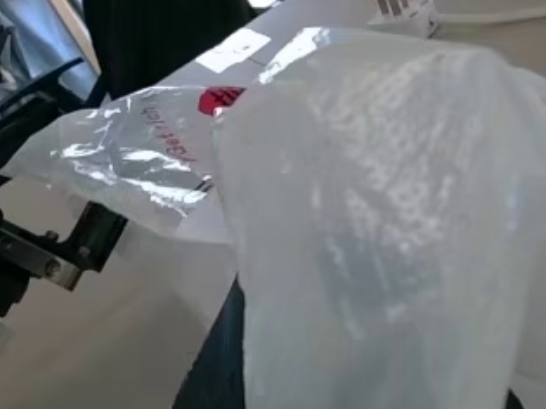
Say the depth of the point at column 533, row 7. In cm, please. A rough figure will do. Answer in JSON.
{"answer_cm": 48}
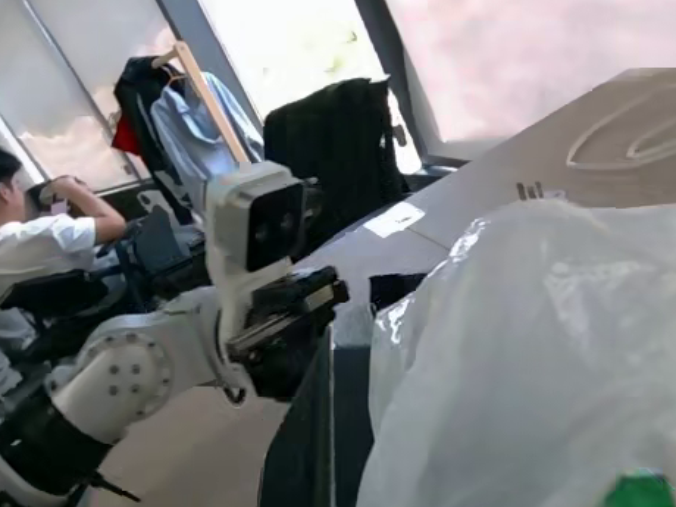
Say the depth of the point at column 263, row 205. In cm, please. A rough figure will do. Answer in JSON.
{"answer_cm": 30}
